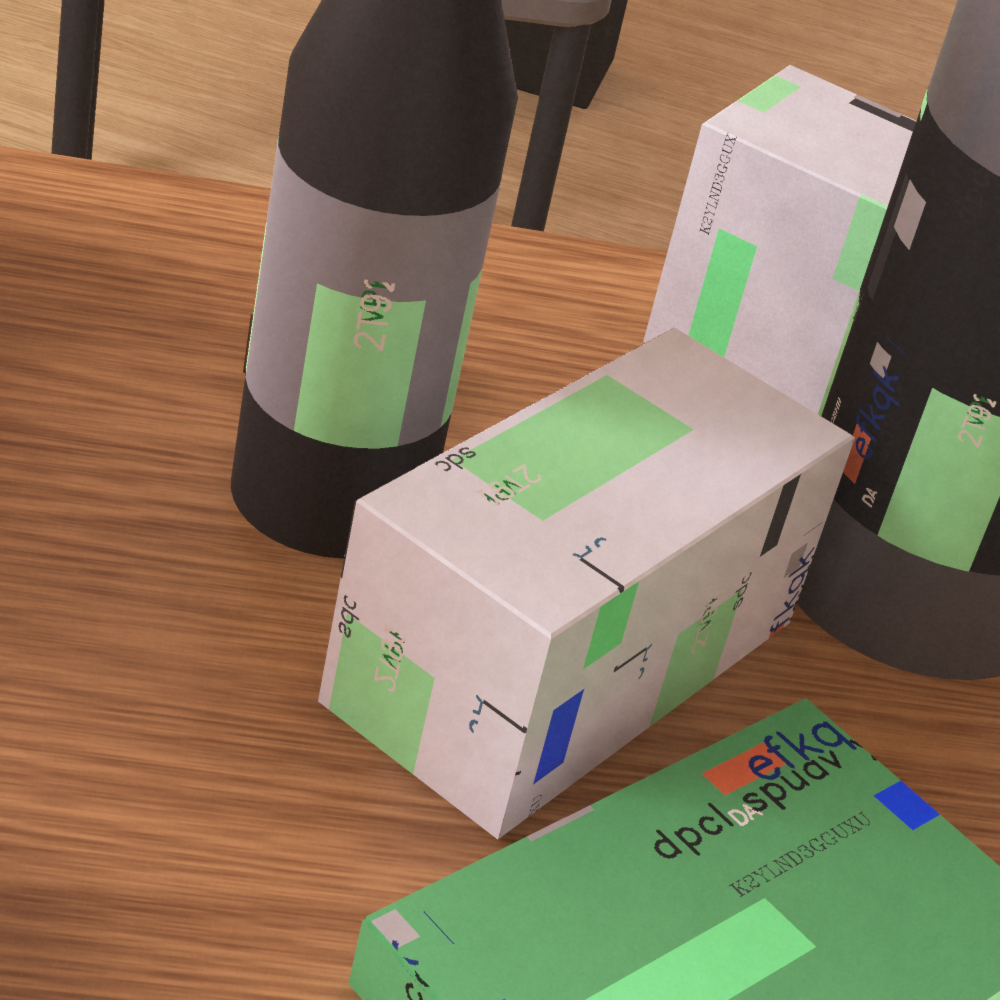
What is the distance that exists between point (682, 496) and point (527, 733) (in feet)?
0.25

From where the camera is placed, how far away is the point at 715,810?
54.6 centimetres

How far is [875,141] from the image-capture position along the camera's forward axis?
71.1cm

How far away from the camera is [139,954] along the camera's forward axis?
1.663 ft

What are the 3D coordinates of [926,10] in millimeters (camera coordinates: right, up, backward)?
(574, 659, -2967)

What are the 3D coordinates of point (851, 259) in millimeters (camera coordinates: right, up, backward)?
(110, 75, -692)

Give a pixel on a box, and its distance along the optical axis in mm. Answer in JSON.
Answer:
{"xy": [576, 573], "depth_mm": 534}

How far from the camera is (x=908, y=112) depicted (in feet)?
8.89

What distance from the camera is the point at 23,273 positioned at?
2.346 ft

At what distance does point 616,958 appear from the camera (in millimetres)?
502

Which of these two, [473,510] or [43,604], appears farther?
[43,604]

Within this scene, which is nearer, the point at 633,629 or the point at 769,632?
the point at 633,629

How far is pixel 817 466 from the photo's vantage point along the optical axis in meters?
0.59

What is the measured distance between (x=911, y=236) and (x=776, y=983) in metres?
0.20

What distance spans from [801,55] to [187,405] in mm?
2225

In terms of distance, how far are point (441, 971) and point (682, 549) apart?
0.409 feet

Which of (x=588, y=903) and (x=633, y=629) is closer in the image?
(x=588, y=903)

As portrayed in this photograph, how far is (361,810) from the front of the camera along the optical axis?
0.56m
